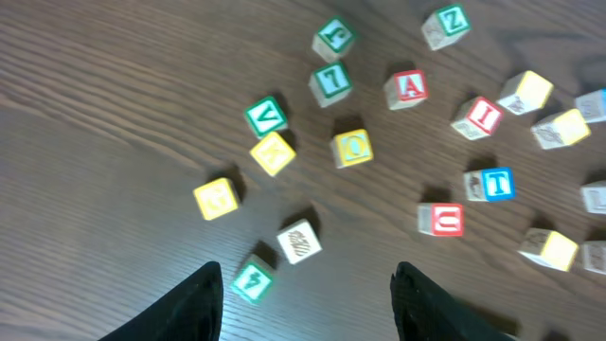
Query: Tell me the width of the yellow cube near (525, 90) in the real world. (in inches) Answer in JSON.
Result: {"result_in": 1.7}
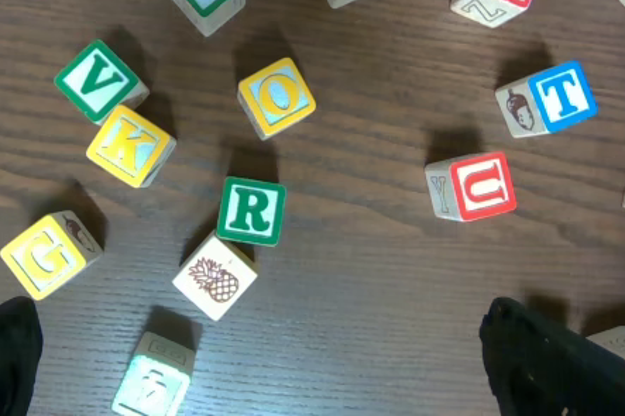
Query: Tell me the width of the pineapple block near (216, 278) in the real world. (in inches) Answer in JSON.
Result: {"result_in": 1.3}
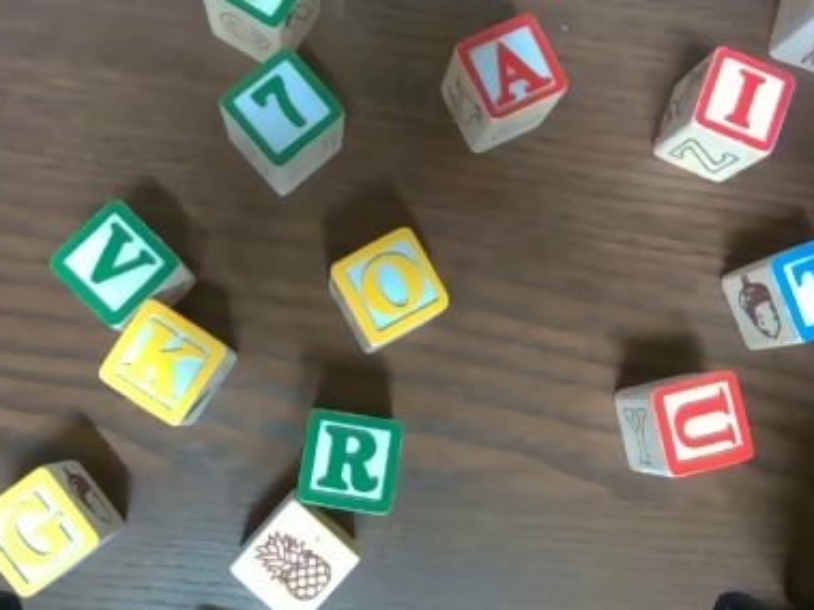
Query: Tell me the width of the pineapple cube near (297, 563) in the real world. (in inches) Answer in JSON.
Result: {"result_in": 1.2}
